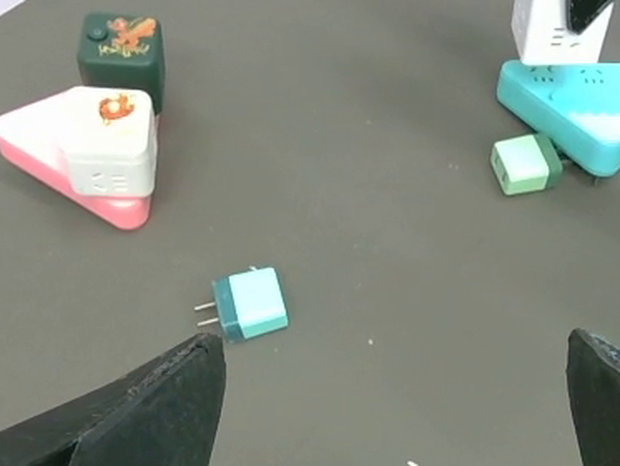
Q1. To open up the sideways distance to the white cube socket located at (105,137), should the arm shift left or right as seen by the wrist camera?
A1. Right.

Q2. Would cropping away the right half of this picture keep the white cube socket in view?
A2. Yes.

